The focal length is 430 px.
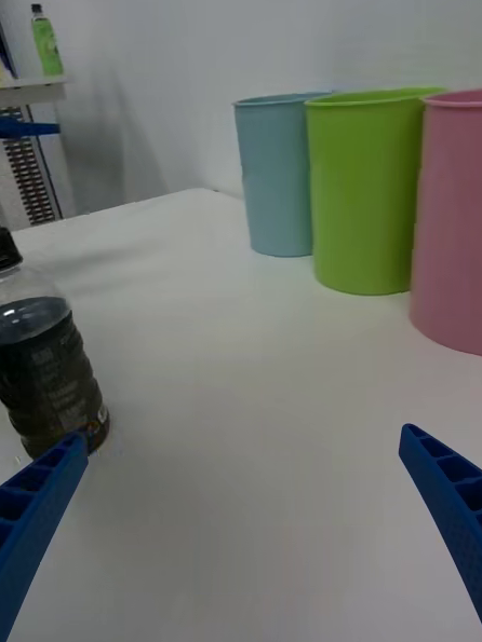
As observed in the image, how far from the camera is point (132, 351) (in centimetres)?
47.2

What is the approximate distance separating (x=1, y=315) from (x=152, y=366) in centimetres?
18.9

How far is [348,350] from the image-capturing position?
43.5 centimetres

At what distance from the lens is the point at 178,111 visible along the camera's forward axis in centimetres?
112.0

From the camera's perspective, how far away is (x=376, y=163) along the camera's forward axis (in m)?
0.447

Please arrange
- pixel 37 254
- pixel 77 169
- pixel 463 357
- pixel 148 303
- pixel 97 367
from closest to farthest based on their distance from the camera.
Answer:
pixel 463 357 → pixel 97 367 → pixel 148 303 → pixel 37 254 → pixel 77 169

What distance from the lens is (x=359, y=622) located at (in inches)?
8.70

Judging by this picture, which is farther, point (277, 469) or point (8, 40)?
point (8, 40)

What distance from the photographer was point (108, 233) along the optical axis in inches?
33.83

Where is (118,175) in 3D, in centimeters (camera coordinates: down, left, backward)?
(-60.5, 50.8, -175.4)

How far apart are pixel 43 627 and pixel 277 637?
0.424 feet

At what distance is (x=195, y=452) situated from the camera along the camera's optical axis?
1.096 feet

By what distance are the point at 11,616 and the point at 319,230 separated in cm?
50.5

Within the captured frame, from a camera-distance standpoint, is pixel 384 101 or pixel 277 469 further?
pixel 384 101

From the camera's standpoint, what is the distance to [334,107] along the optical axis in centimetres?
44.0

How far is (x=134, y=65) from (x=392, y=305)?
3.827 ft

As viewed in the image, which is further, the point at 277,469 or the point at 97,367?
the point at 97,367

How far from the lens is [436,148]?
1.188ft

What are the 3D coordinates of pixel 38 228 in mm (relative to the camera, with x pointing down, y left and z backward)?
(-209, 455, -949)

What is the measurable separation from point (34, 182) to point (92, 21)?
6.520ft

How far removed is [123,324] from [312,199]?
0.928 feet

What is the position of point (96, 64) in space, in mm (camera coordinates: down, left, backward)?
(-926, 519, -1511)

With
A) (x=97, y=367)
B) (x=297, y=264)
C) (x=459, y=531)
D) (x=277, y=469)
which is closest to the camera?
(x=459, y=531)
